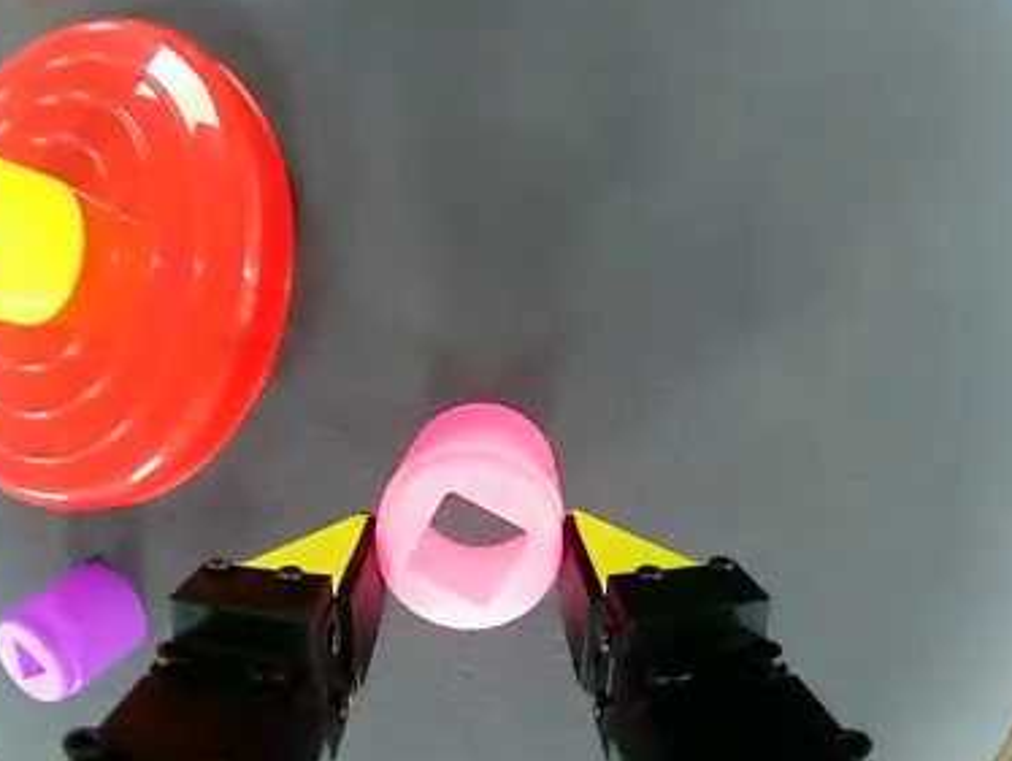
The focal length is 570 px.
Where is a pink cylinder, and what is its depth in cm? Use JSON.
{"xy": [477, 453], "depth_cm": 10.7}
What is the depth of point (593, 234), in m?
0.175
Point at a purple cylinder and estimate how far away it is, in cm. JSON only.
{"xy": [69, 632], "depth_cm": 12.0}
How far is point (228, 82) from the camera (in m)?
0.154
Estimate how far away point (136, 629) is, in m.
0.151
